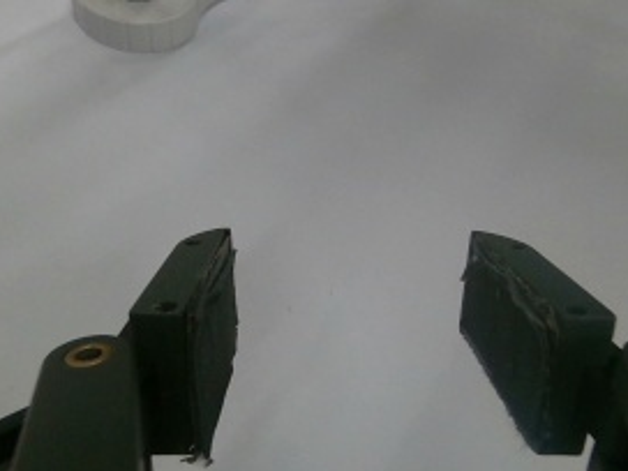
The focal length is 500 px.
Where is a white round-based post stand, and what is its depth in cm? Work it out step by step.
Position in the image: (137, 26)
Edge pixels: (81, 26), (197, 26)
Apparent size = 197 - 81 = 116 px
True size ~ 5.3 cm
Distance from the camera = focal length * true size / apparent size = 500 * 5.3 / 116 = 22.8 cm
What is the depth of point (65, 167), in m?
0.199
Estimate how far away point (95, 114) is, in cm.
21.4
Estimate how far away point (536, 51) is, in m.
0.311
